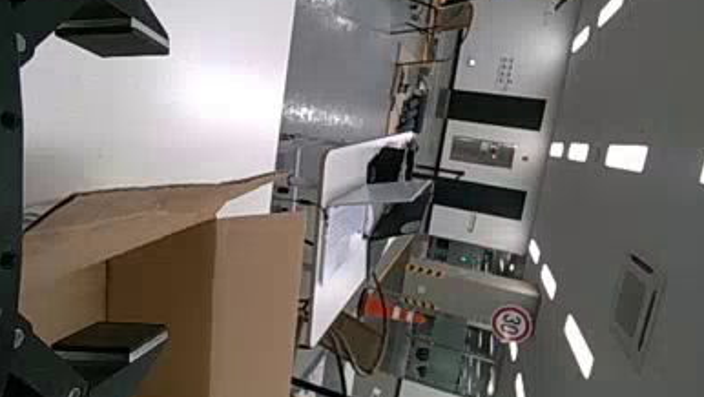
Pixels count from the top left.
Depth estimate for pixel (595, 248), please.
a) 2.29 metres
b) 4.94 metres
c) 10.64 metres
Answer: b
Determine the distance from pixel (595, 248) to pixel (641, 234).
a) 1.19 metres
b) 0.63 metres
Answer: a
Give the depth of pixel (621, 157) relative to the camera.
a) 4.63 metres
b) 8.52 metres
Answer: a
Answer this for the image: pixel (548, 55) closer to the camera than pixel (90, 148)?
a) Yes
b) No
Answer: b
